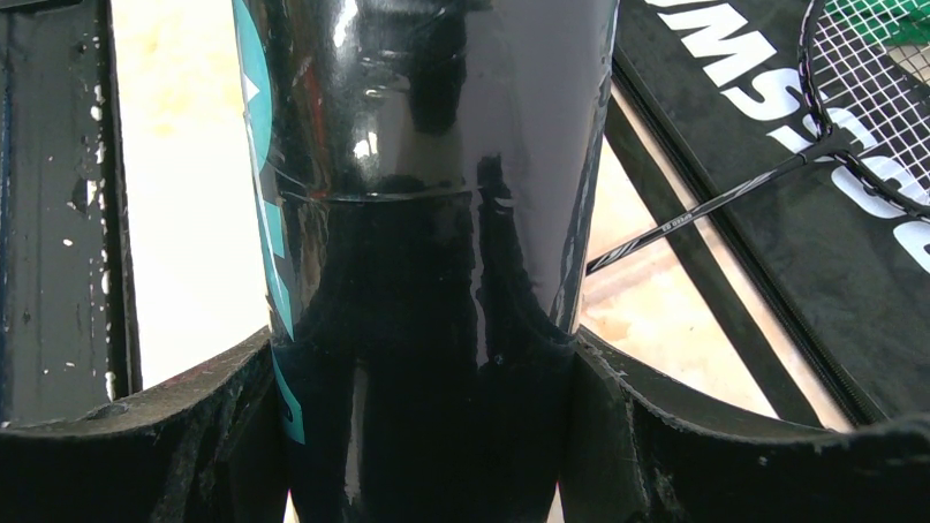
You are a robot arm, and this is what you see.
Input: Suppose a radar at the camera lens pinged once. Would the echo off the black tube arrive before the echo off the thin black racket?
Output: yes
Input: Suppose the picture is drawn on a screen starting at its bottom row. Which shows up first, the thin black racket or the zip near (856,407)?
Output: the zip
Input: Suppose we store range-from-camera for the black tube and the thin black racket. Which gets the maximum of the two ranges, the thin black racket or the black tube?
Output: the thin black racket
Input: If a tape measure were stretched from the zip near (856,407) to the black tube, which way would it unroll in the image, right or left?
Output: left
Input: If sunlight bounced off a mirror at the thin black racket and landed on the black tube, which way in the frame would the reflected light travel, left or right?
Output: left
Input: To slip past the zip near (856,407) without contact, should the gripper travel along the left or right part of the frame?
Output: left
